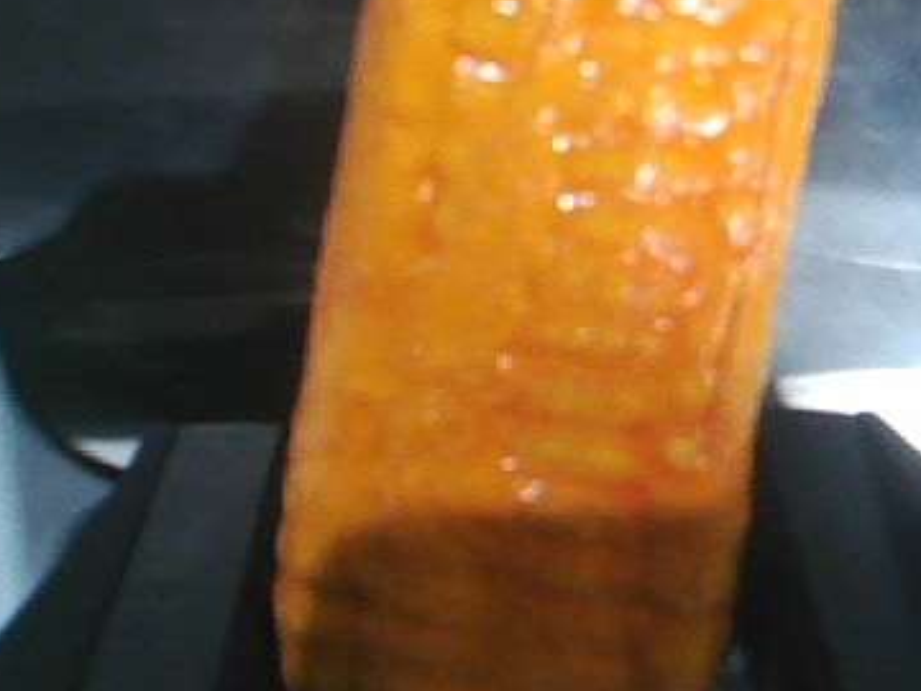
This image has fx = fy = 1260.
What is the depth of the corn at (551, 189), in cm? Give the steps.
Physical size ≈ 3.5 cm
Edges: (342, 158), (787, 225)
Size in the image = sqrt((787 - 342)^2 + (225 - 158)^2) = 450 px
Distance from the camera = focal length * physical size / size in the image = 1260 * 3.5 / 450 = 9.8 cm
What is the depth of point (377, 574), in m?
0.10
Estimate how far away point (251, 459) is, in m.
0.10
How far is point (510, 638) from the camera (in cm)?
9.6
